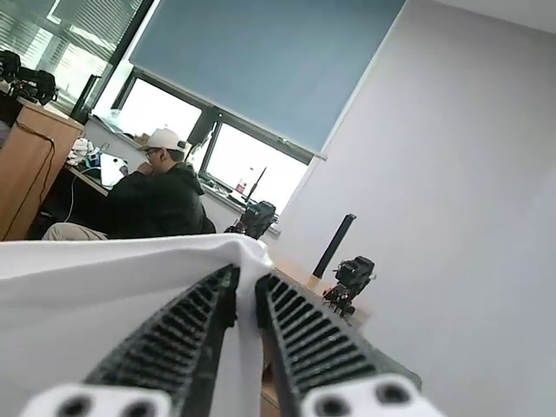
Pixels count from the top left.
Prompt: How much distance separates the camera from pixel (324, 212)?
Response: Around 2.146 meters

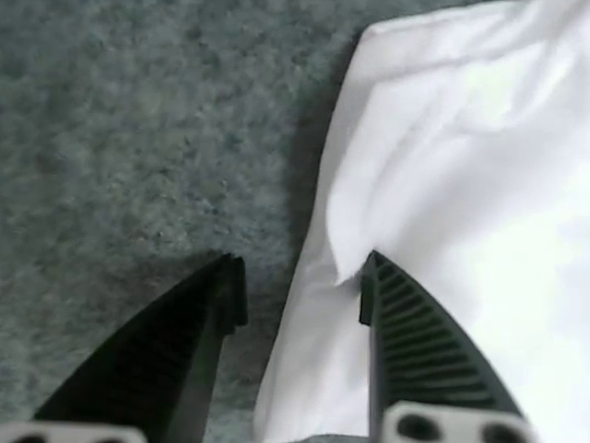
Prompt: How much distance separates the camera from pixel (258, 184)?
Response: Around 0.113 meters

